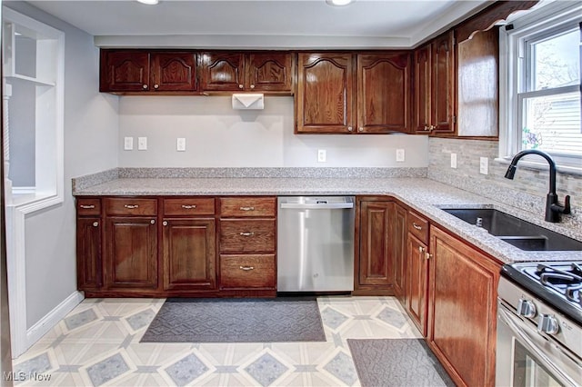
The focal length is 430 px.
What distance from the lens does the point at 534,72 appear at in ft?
8.42

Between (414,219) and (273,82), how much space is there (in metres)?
1.68

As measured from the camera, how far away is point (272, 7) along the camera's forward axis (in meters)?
2.77

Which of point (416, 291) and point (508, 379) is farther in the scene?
point (416, 291)

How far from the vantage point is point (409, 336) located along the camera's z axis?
2809mm

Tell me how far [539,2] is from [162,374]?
2.71 metres

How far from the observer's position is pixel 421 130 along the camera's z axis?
135 inches

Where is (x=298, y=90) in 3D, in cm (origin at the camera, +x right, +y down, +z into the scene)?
(7, -87, 364)

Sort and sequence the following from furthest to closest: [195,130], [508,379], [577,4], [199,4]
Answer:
[195,130]
[199,4]
[577,4]
[508,379]

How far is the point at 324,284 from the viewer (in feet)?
11.3

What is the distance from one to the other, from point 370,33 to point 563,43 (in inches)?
58.5

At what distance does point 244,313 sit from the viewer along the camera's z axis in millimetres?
3182

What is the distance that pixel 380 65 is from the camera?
365cm

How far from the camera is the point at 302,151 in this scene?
3998mm

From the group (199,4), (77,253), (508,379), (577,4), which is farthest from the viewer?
(77,253)

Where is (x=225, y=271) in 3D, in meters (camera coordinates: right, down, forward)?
(-0.51, 0.61, 3.40)

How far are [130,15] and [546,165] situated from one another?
279 cm

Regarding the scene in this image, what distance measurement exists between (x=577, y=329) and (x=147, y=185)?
10.0 feet

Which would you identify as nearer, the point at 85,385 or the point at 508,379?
the point at 508,379

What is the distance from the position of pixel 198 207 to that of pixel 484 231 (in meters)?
2.08

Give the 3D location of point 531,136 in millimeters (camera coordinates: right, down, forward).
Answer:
(1444, -341, 2594)

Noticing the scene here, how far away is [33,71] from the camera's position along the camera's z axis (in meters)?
3.50

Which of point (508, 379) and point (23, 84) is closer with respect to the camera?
point (508, 379)
